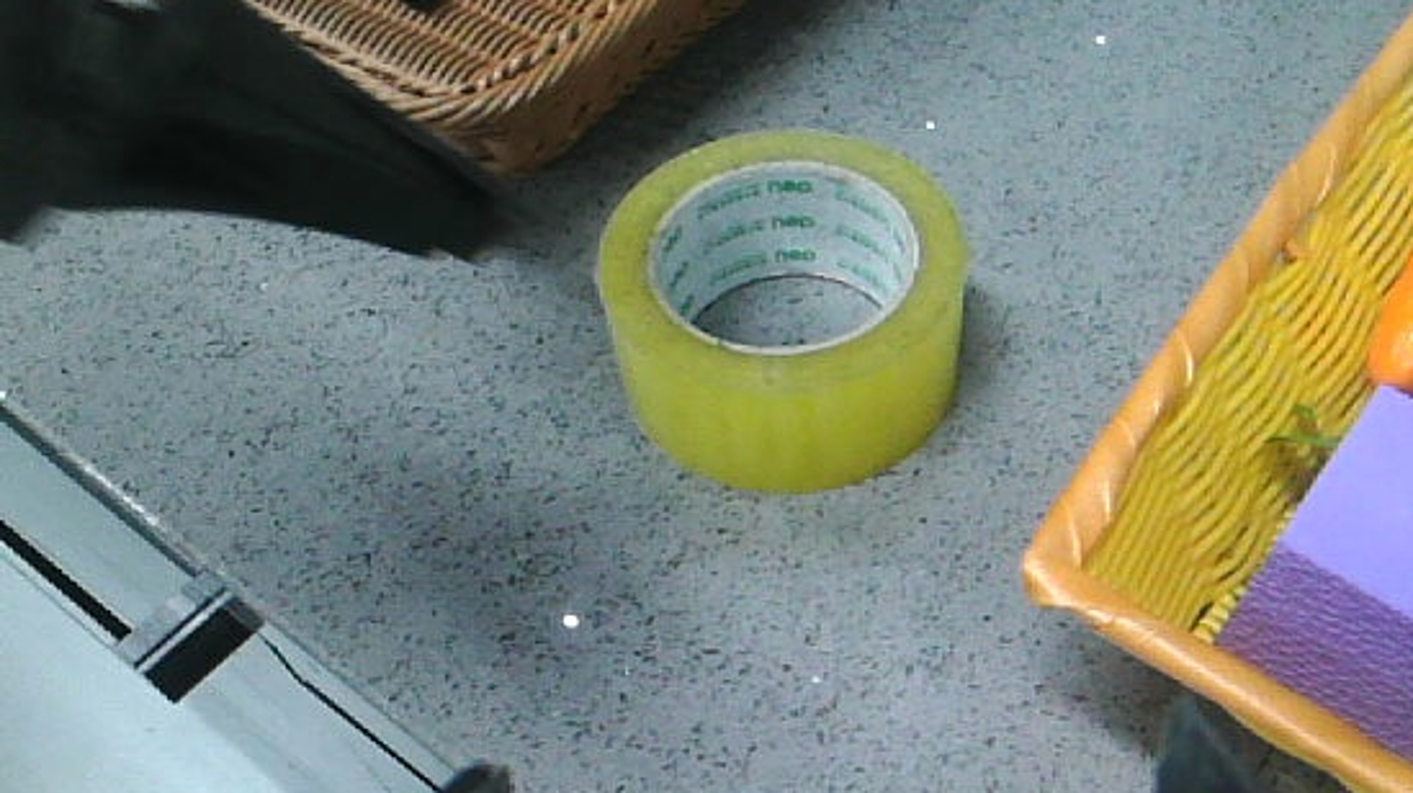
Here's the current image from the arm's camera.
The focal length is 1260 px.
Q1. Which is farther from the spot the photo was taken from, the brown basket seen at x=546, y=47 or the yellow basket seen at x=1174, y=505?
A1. the brown basket

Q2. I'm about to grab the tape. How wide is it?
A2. roughly 103 mm

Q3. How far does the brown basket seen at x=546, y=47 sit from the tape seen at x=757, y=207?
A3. roughly 84 mm

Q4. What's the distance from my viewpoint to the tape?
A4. roughly 414 mm

